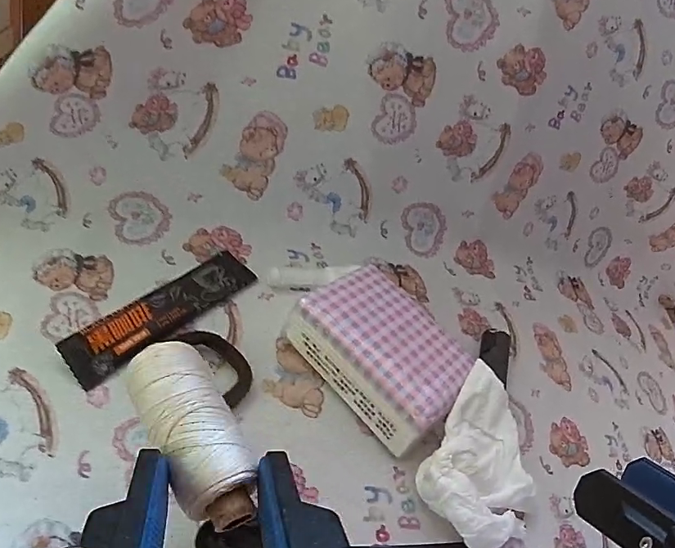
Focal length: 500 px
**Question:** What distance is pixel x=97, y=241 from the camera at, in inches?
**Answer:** 8.7 in

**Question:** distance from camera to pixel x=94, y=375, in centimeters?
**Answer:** 16.9 cm

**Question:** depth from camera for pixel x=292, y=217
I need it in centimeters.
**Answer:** 27.8 cm

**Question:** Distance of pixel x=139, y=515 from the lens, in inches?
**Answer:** 3.1 in

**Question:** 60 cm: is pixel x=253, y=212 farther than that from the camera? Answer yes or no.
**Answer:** no

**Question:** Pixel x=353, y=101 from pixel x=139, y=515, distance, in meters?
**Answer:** 0.228 m

